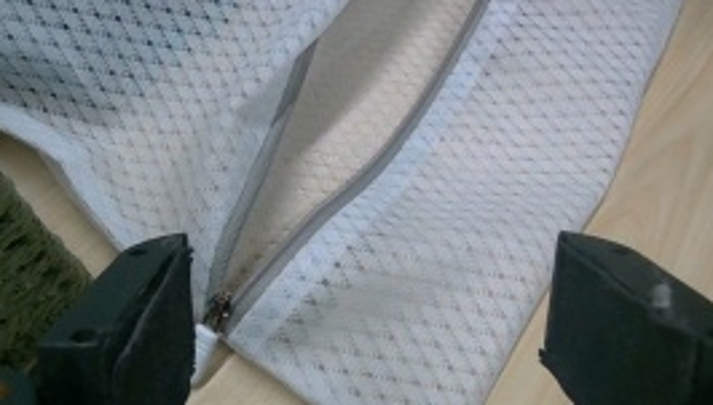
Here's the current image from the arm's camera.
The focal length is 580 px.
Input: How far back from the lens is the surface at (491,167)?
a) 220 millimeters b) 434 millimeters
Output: a)
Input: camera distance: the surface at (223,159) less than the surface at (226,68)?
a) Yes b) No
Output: a)
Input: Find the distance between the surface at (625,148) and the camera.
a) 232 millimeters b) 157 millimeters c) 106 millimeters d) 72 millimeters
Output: a)
